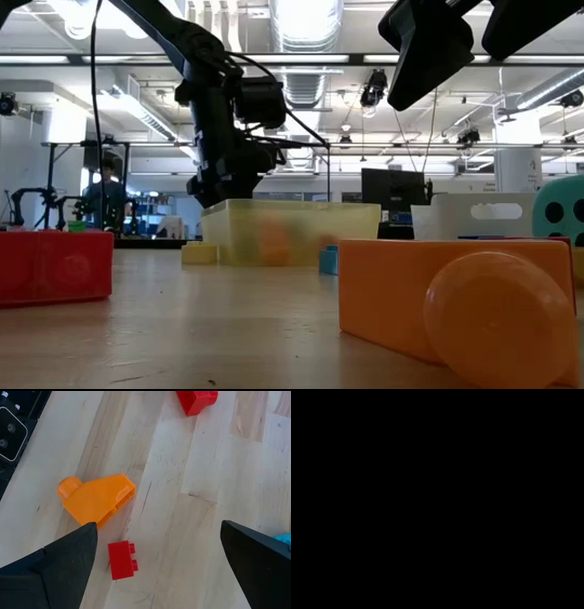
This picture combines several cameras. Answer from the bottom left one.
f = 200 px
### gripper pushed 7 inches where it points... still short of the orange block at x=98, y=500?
No

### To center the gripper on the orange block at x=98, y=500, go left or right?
left

